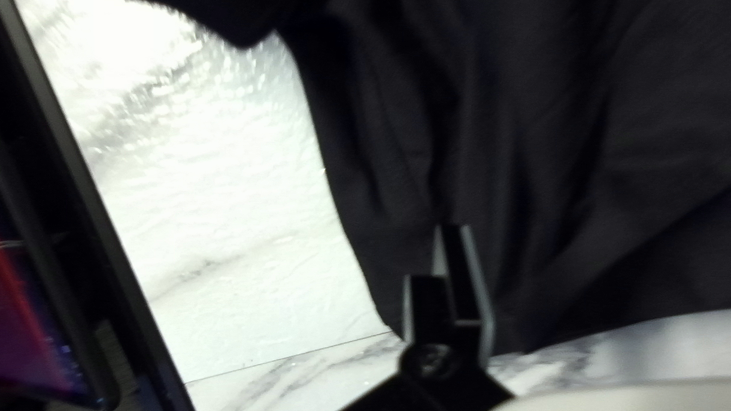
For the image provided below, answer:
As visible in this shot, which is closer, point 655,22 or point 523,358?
point 655,22

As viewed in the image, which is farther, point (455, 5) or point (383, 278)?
point (383, 278)

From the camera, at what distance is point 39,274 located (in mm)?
254

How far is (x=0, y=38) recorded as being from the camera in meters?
0.25

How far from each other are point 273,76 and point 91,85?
72mm

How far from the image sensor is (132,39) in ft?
0.78

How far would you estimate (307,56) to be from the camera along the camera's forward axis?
0.22 metres

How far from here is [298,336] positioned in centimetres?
25.8

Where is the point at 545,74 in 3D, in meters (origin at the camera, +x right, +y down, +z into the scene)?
(0.059, -0.043, 0.209)

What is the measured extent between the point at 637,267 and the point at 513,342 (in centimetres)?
5.1

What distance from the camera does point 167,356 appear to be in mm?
278

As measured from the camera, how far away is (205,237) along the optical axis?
0.25m

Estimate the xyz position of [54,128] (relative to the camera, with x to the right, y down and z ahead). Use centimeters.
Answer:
(-12.3, -3.0, 25.4)

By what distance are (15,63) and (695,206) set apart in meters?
0.25

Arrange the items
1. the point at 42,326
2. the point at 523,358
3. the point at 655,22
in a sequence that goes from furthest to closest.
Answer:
the point at 42,326, the point at 523,358, the point at 655,22

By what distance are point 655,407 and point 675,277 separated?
0.17 meters

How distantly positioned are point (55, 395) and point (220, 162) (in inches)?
5.93

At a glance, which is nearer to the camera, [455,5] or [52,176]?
[455,5]

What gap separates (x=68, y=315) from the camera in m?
0.26

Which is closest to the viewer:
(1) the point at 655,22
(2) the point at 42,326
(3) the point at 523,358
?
(1) the point at 655,22

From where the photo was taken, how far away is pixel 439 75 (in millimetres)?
219

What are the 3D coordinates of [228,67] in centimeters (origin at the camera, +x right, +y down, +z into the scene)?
(-5.0, -5.0, 23.5)

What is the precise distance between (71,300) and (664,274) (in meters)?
0.23
